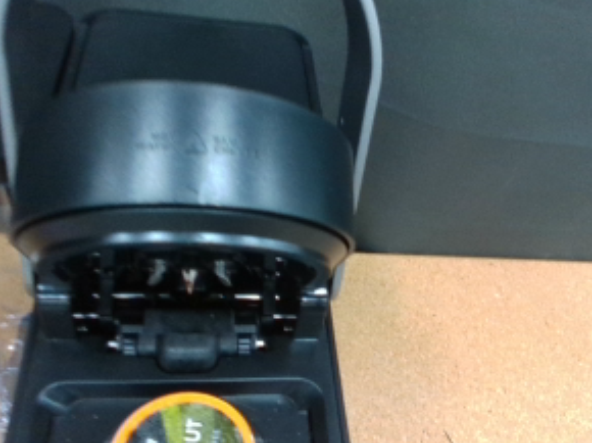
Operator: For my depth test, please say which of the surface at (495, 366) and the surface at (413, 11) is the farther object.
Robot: surface at (495, 366)
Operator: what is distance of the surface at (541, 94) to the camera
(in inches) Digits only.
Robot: 18.9
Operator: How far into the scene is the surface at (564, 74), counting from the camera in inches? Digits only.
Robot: 18.3
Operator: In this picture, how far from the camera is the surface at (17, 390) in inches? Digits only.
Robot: 8.9
